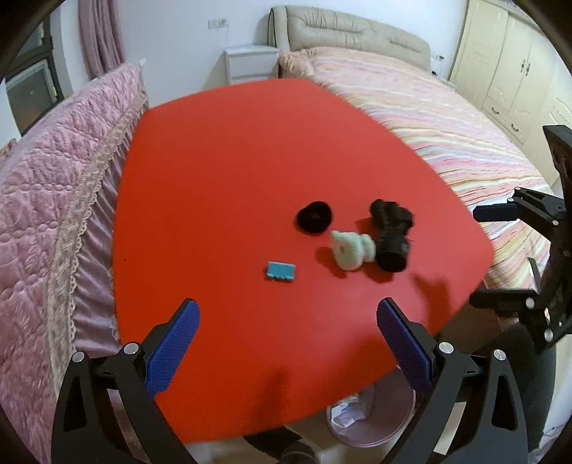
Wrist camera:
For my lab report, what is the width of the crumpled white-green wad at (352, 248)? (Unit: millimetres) 43 millimetres
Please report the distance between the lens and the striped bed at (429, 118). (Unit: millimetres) 649 millimetres
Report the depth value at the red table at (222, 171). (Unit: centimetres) 29.5 centimetres
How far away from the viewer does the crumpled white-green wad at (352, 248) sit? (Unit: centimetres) 20.2 centimetres
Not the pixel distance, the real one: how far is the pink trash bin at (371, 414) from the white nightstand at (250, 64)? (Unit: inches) 74.5 inches
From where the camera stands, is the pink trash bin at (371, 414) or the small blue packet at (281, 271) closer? The small blue packet
